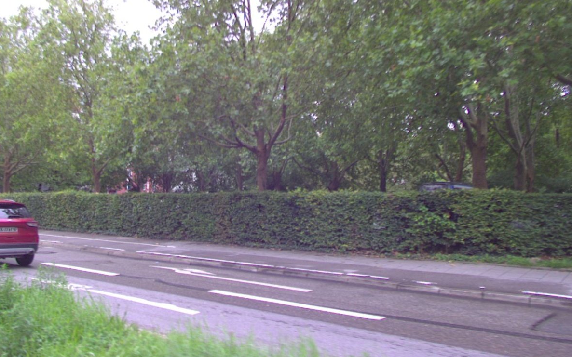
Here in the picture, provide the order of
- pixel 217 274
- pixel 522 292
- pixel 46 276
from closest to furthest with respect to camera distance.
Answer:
pixel 522 292 < pixel 46 276 < pixel 217 274

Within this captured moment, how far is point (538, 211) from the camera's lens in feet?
41.8

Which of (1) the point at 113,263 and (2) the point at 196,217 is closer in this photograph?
(1) the point at 113,263

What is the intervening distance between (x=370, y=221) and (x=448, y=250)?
2.15m

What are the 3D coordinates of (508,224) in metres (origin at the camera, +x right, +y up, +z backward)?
(5.43, -1.13, -12.79)

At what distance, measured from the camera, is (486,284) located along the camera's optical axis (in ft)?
31.5

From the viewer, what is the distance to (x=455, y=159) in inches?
2019

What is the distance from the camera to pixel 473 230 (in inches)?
514

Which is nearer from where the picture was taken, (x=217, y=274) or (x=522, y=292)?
(x=522, y=292)

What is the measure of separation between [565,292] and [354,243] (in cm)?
619

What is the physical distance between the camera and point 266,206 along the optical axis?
1574cm

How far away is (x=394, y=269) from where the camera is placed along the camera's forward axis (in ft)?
38.5

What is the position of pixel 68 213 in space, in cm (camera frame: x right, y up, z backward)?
(-1076, -168, -2253)

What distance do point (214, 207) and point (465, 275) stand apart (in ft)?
29.1

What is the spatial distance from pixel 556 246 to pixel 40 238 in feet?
40.0

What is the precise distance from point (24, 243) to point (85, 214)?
12.3 meters

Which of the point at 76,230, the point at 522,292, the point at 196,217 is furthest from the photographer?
the point at 76,230

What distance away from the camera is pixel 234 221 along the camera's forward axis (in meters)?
16.4

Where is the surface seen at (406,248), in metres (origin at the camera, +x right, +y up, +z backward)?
(3.33, -1.92, -14.06)

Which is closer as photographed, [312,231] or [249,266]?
[249,266]

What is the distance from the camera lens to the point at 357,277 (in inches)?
409

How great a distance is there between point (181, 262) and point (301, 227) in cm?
402

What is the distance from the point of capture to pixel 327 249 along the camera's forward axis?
1471cm
